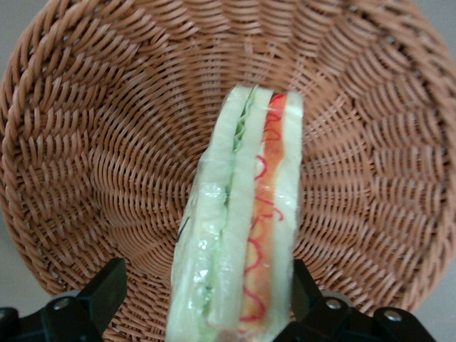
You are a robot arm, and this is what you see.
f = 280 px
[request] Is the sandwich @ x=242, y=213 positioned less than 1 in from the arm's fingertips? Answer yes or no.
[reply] no
